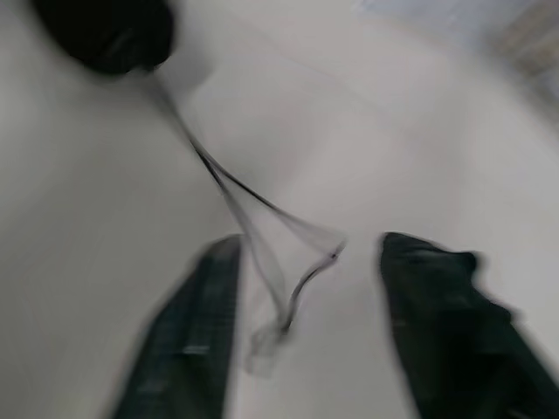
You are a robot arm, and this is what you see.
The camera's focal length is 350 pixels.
Question: Estimate, in the real 3D scene, the distance from the surface at (430, 246) to the surface at (315, 230). Report lengths in meters. Number only.
Answer: 0.10

Question: the depth at the surface at (430, 246)? Report lengths in meters. Number only.
Answer: 0.09

Question: Is the surface at (428, 300) further back in the scene than the surface at (232, 214)? Yes or no?
Answer: No.

Question: How far away does the surface at (315, 230) sit from the point where this was shot? Report lengths in meters. Number only.
Answer: 0.19

Question: Is the surface at (187, 141) at a shallower depth than the surface at (166, 320)? Yes or no?
Answer: No.

Question: Quick one: depth of the surface at (451, 298)? Report lengths in meters. Number only.
Answer: 0.07

Question: Next, the distance between the surface at (232, 214) and the surface at (428, 300). Report lengths in meters. Number only.
Answer: 0.13

